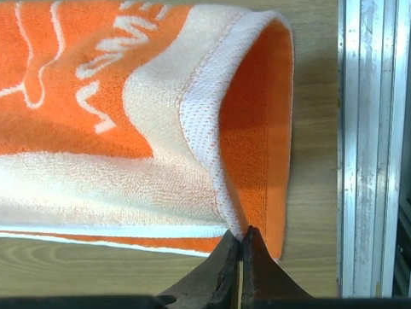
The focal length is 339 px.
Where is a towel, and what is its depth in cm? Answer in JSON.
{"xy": [109, 138], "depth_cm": 18.8}
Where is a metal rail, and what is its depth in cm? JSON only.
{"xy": [373, 138], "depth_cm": 24.7}
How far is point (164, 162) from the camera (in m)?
0.175
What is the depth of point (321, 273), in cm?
26.9
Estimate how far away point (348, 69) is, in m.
0.224
